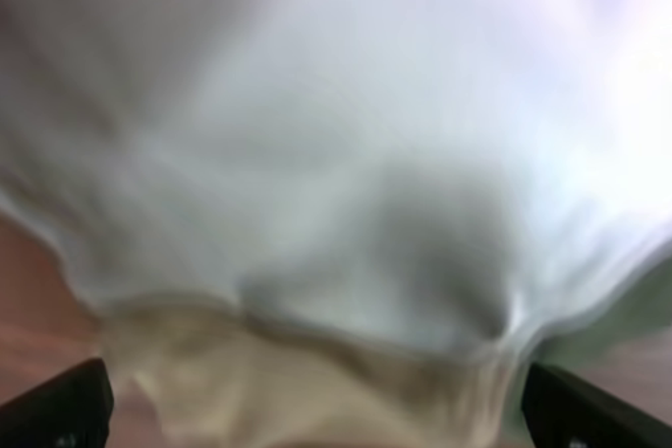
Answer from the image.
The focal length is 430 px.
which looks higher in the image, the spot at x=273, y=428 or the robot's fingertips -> In the image, the robot's fingertips appear higher than the spot at x=273, y=428.
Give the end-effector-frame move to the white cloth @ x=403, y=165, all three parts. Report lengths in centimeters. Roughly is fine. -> That's 2cm right, 4cm up and 2cm forward.
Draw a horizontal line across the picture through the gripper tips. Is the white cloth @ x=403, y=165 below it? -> No.
